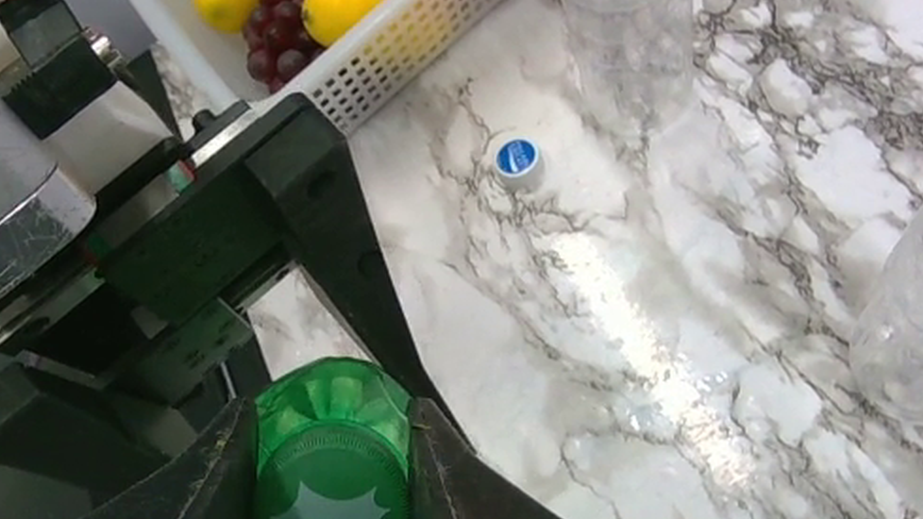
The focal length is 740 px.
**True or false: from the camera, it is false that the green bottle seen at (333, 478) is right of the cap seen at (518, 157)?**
true

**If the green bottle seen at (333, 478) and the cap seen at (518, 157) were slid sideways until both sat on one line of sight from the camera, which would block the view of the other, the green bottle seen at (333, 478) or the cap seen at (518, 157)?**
the green bottle

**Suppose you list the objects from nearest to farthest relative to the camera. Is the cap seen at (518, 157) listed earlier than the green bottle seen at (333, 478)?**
no

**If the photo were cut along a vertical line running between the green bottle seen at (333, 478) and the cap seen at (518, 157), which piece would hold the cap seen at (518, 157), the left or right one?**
right

